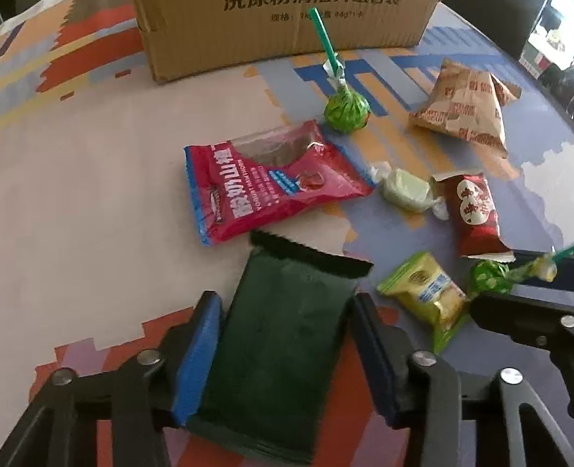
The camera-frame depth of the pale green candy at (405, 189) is 14.5 cm.
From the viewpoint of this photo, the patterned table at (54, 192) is 14.2 cm away.
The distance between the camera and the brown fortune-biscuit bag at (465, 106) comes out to 15.6 cm.
